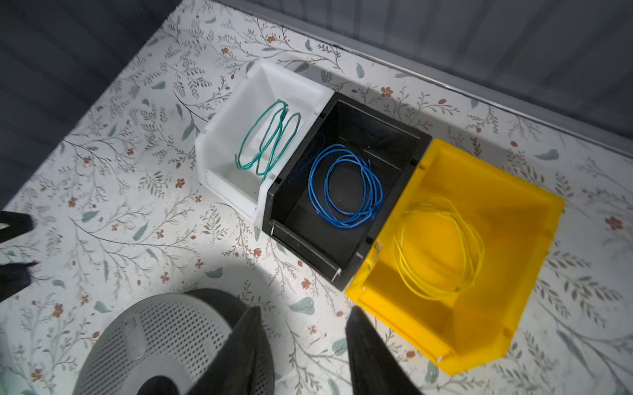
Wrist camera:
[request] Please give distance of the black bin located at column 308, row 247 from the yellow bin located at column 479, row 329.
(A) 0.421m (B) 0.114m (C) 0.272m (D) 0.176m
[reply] D
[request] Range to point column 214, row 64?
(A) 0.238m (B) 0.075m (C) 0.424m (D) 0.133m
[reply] C
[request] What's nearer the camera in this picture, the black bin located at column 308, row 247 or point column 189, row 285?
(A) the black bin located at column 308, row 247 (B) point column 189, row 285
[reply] A
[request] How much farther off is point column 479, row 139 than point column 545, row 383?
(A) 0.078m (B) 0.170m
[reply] A
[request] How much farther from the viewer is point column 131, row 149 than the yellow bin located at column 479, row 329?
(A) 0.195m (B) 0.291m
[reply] A
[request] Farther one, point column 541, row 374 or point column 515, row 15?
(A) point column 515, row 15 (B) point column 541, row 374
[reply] A
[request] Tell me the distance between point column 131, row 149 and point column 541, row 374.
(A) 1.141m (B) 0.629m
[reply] B
